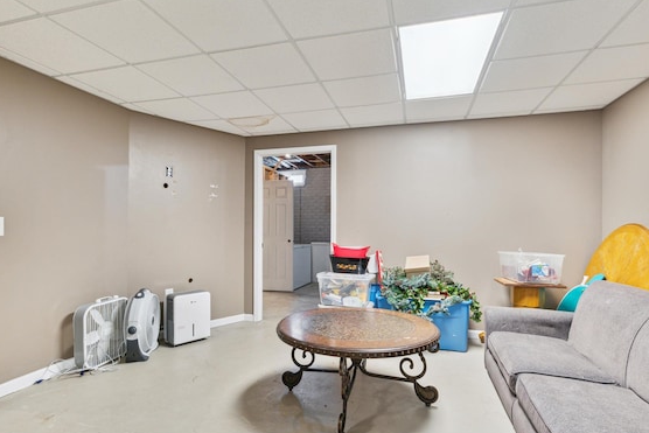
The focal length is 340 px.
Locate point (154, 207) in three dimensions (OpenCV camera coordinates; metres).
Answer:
(-1.90, -0.11, 3.76)

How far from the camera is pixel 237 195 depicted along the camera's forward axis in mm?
4548

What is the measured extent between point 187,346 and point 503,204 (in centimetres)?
378

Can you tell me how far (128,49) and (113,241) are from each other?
1.93 metres

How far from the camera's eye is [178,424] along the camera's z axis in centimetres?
214

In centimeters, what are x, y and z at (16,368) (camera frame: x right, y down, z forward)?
(-235, 116, 257)

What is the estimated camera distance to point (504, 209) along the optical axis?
3778 millimetres

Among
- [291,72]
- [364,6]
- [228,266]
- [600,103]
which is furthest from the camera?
[228,266]

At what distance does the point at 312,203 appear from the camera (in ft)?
26.3

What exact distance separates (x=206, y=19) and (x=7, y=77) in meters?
1.77

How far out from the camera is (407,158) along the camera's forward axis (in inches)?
160

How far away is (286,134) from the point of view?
4.49 metres

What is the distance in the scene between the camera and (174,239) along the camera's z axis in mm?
3927

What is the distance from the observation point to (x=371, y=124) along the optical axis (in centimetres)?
405

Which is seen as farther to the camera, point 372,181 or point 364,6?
point 372,181

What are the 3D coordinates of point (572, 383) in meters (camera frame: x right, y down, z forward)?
(1.29, 0.87, 1.77)

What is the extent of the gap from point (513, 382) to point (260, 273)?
130 inches

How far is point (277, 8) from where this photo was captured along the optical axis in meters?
1.88

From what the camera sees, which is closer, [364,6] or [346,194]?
[364,6]

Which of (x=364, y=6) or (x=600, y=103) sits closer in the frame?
(x=364, y=6)

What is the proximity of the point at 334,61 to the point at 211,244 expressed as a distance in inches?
110

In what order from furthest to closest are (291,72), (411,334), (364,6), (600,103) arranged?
1. (600,103)
2. (291,72)
3. (411,334)
4. (364,6)

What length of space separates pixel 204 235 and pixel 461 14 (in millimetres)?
3517
